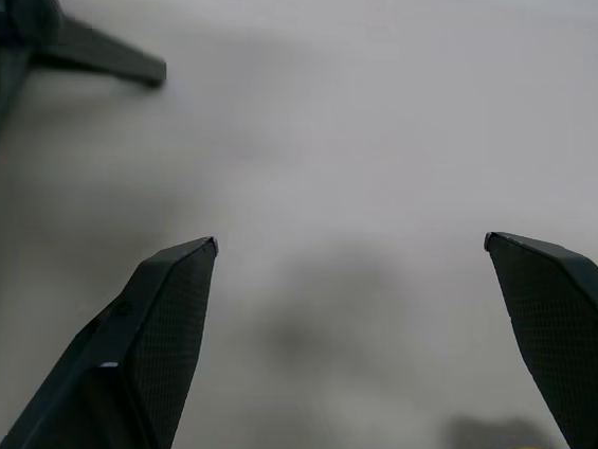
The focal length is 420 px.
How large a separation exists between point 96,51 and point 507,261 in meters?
0.15

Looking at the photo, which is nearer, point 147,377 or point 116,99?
point 147,377

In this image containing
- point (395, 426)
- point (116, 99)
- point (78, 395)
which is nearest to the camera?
point (78, 395)

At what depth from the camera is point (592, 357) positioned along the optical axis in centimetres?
6.6

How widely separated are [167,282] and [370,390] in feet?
0.26

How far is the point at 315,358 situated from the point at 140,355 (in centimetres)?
7.4

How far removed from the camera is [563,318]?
7.3cm

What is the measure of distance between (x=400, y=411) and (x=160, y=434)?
3.07 inches

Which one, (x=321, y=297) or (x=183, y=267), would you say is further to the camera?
(x=321, y=297)

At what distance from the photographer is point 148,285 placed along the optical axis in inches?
2.85

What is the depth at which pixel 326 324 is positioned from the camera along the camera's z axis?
5.25 inches

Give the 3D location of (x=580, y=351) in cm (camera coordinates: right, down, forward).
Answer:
(4.7, 2.1, 6.9)

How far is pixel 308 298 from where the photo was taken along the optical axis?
0.14 metres

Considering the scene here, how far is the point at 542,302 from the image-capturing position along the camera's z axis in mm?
79

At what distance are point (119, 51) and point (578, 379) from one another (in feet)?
0.57

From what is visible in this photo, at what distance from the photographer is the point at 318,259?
0.14 m

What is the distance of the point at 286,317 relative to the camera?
0.13 metres

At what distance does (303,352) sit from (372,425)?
0.03 metres

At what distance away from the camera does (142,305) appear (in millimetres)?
68

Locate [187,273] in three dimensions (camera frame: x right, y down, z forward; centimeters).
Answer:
(-2.2, 1.0, 8.5)

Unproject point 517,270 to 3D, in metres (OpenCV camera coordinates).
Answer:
(0.047, 0.010, 0.089)

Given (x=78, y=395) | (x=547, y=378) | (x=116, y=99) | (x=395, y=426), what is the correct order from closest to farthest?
(x=78, y=395), (x=547, y=378), (x=395, y=426), (x=116, y=99)
